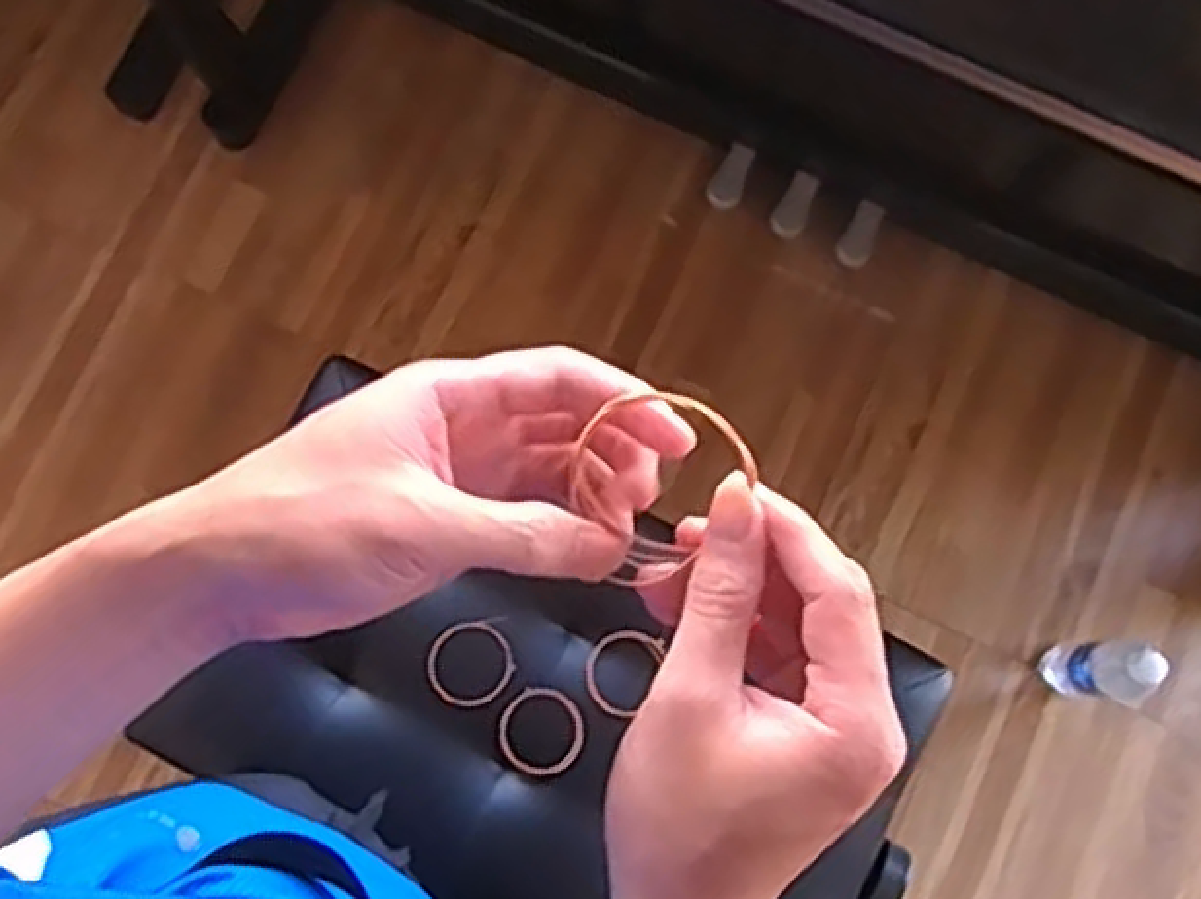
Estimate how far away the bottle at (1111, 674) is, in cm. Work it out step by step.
Edges: (1039, 657), (1165, 681)
Physical size ≈ 13.9 cm
Size in the image = √((1165 - 1039)² + (681 - 657)²) = 128 px
Focal length ≈ 1190 px
Depth = focal length · physical size / size in the image = 1190 · 13.9 / 128 = 129.2 cm
